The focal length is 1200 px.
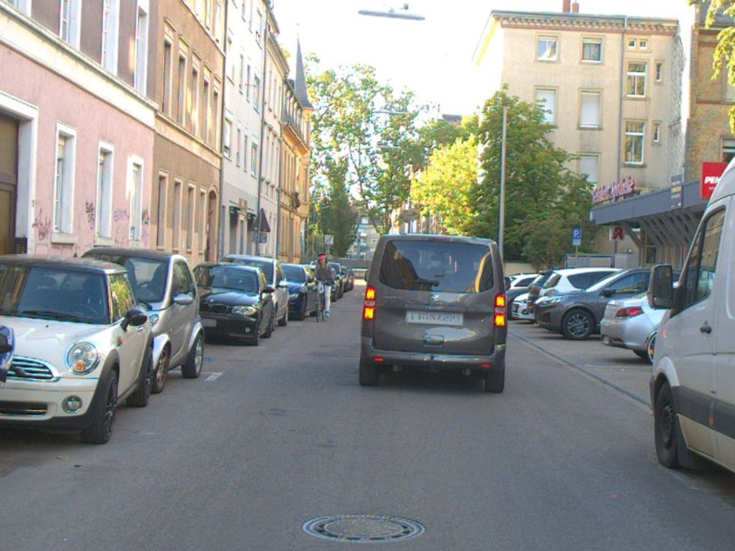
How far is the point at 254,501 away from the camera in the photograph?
24.9 ft

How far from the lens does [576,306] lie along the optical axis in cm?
2825

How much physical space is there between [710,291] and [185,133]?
26684 millimetres

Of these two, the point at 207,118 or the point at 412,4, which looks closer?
the point at 412,4

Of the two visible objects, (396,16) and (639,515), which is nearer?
(639,515)

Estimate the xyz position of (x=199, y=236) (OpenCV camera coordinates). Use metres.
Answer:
(-5.38, -1.21, 38.86)

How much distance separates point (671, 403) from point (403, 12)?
15995mm

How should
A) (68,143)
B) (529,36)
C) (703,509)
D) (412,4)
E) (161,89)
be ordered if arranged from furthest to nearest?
(529,36) > (161,89) > (412,4) > (68,143) > (703,509)

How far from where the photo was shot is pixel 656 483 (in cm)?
867

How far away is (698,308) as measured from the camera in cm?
912

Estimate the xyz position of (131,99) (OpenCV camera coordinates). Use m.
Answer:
(-5.38, -3.84, 27.64)

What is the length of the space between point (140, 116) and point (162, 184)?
156 inches

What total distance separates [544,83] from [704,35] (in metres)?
9.11

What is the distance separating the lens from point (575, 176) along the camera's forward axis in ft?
205

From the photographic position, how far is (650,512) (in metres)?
7.64

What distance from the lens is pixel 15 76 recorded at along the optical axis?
1919 cm

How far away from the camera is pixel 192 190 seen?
36934mm

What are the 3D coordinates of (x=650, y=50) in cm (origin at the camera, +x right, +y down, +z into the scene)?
(1605, -1215, 6703)

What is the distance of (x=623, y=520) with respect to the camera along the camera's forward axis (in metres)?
7.26

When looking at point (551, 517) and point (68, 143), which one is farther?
point (68, 143)

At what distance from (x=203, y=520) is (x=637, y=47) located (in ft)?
209

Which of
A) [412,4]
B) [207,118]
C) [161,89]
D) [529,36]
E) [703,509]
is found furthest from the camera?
[529,36]

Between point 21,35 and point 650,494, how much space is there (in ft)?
47.6
